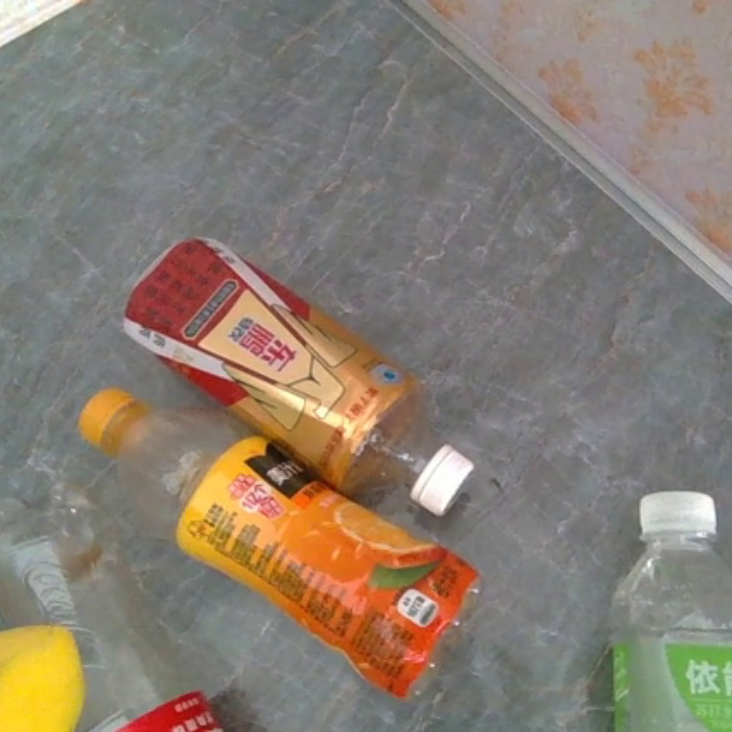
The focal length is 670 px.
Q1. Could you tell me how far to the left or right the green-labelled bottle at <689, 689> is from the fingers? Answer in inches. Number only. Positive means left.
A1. -4.2

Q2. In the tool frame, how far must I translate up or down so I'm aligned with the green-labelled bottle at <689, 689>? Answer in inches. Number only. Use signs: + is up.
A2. -5.4

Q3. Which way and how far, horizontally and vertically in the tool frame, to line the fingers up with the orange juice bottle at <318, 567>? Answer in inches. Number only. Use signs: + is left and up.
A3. 1.5, -4.2

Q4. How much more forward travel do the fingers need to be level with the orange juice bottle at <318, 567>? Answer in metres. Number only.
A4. 0.150

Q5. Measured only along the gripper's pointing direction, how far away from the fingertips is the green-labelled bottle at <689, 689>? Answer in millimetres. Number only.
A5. 113

